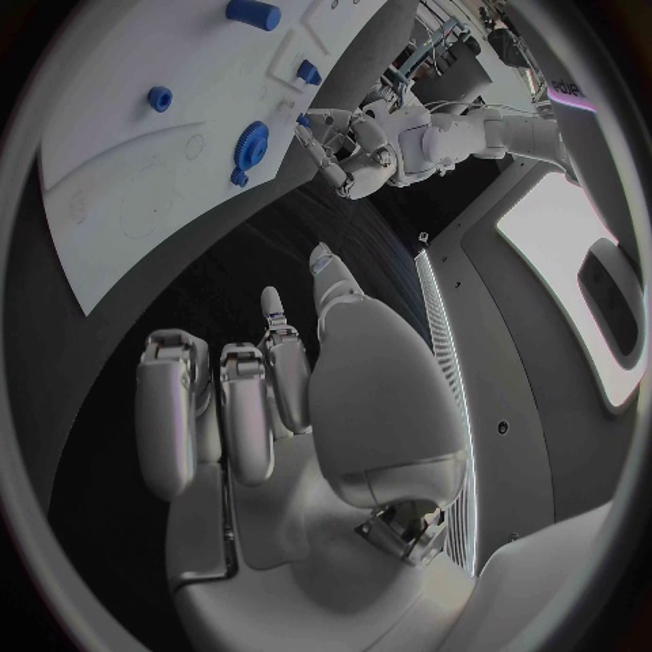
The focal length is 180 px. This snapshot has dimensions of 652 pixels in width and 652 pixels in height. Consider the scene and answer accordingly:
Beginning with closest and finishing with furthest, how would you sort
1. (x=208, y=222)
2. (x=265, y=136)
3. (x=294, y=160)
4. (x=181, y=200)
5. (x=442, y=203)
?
(x=181, y=200) < (x=265, y=136) < (x=208, y=222) < (x=294, y=160) < (x=442, y=203)

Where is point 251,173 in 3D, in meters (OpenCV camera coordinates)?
(-0.121, -0.213, 0.267)

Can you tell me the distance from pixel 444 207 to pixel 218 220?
3096mm

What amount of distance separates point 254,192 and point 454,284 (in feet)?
8.184

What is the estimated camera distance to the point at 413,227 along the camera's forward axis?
253.2cm

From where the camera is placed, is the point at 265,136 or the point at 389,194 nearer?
the point at 265,136

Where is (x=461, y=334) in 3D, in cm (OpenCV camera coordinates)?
(155.7, 8.8, 168.6)

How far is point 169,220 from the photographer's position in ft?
0.500

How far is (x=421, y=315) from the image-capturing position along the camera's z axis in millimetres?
2075

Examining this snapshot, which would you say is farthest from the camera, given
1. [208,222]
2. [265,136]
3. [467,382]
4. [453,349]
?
[453,349]

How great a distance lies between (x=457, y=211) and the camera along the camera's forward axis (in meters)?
2.182

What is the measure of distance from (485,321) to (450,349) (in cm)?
47.5

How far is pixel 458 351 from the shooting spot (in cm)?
165.3

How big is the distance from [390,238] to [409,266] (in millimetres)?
481

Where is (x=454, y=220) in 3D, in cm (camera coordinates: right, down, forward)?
(211.2, -132.2, 227.2)

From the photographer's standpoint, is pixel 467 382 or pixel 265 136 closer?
pixel 265 136

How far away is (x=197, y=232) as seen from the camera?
0.778 ft

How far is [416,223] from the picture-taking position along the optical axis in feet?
8.124

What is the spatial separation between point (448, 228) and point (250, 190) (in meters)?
3.135

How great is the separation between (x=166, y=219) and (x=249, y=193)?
21.7 centimetres

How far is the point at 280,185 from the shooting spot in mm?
453

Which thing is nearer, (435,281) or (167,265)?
(167,265)

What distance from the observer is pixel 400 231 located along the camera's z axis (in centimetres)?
261.9
